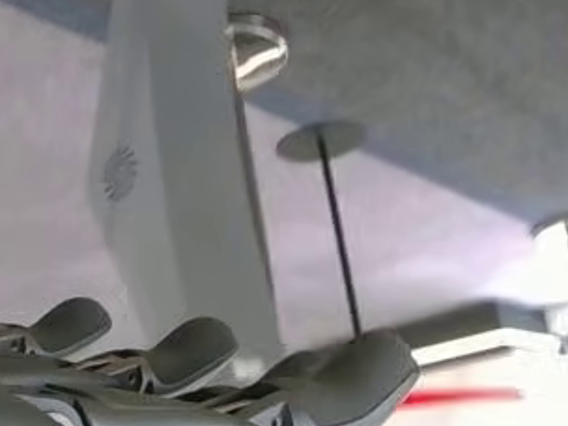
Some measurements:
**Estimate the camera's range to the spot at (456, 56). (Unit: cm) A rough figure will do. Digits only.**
248

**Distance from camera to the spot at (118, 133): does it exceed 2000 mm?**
no

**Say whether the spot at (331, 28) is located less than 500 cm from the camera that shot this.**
yes

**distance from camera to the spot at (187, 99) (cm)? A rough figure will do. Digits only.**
145

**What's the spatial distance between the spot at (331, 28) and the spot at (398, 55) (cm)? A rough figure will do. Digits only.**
29

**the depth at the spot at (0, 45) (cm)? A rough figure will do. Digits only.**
198

